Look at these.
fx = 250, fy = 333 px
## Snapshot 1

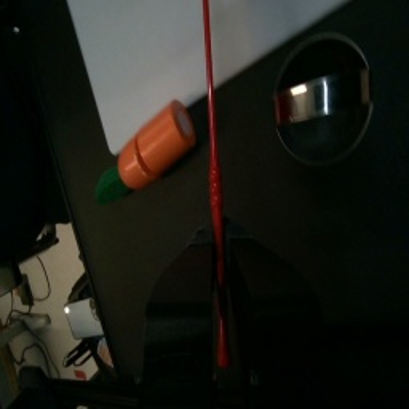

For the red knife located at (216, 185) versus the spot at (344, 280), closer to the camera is the red knife located at (216, 185).
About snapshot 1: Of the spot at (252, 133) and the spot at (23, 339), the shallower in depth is the spot at (252, 133).
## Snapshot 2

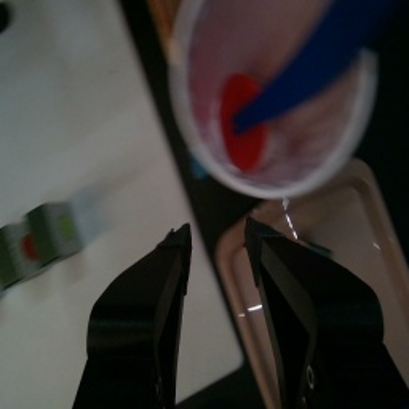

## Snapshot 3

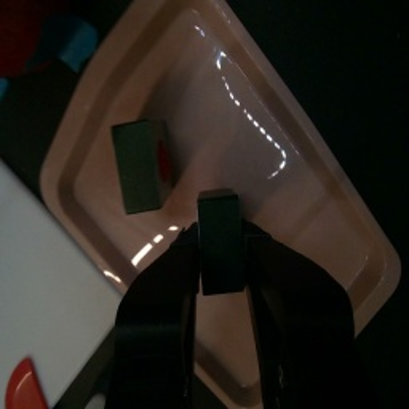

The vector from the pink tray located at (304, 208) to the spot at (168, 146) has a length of 98 millimeters.
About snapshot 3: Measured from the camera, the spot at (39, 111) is 167 millimeters away.
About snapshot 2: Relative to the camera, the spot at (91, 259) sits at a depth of 235 millimeters.
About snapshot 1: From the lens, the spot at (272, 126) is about 190 millimeters away.
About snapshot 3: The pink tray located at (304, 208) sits 172 millimeters from the camera.
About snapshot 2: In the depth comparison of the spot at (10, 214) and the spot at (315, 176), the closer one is the spot at (315, 176).
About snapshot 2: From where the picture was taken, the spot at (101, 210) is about 234 millimeters away.
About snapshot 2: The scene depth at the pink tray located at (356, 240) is 222 millimeters.
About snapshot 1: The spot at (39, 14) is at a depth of 292 millimeters.
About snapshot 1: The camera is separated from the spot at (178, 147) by 206 millimeters.
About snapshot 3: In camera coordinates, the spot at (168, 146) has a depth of 168 millimeters.
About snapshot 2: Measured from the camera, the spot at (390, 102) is 218 millimeters away.
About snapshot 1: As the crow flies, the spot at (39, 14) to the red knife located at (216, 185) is 313 millimeters.
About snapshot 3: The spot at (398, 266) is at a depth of 169 millimeters.
